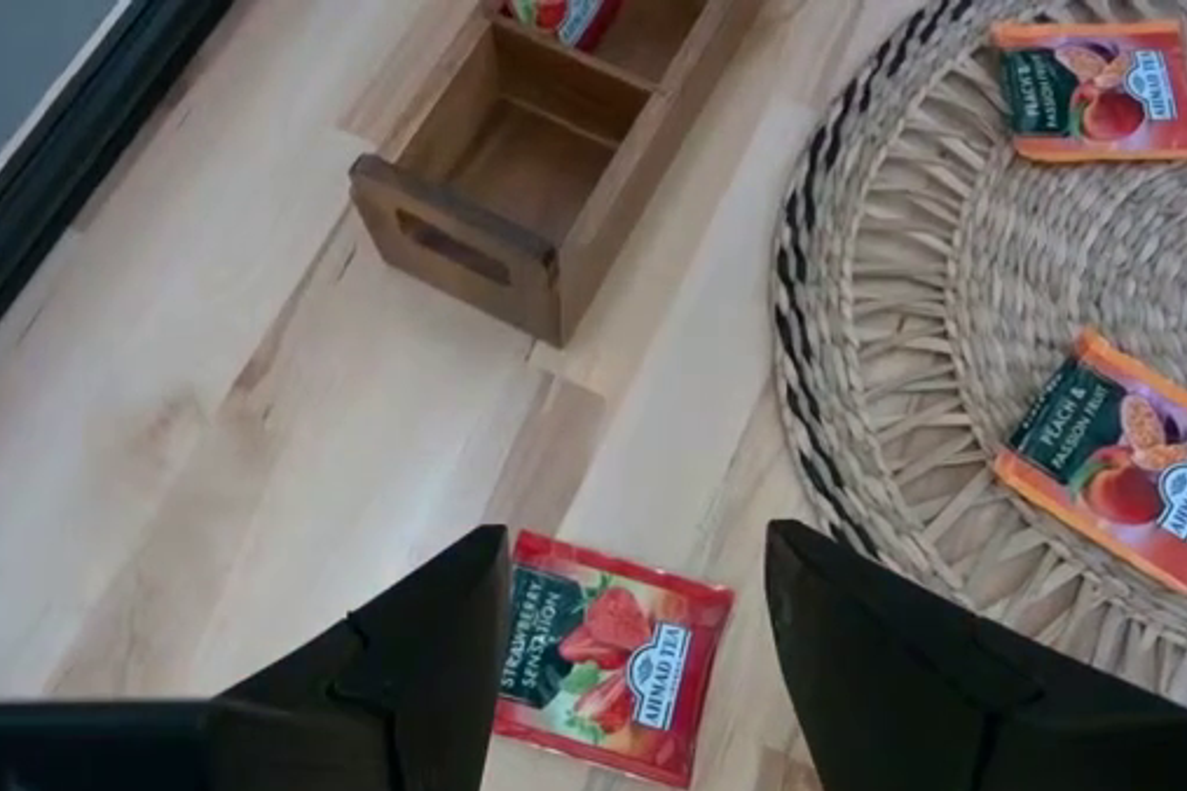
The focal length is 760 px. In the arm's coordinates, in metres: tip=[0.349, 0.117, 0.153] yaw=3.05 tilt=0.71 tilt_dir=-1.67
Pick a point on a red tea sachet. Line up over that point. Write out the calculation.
Red tea sachet: pixel (614, 686)
Going straight down, the gripper lands at: (603, 649)
Gap right in the picture ≈ 0.003 m
Gap up in the picture ≈ -0.011 m
Picture right, in the arm's axes = (cos(yaw), sin(yaw)) = (cos(3.05), sin(3.05)) = (-0.996, 0.091)
Picture up, in the arm's axes = (-sin(yaw), cos(yaw)) = (-0.091, -0.996)
Move = gap right * picture right + gap up * picture up = 0.003 * (-0.996, 0.091) + (-0.011) * (-0.091, -0.996) = (-0.002, 0.011) m
New position = tip + move = (0.349, 0.117) + (-0.002, 0.011) = (0.347, 0.128) m
Distance to move = sqrt((-0.002)^2 + 0.011^2) = 0.011 m
Lined up before moving (within 0.02 m)? 0.011 < 0.02, so yes
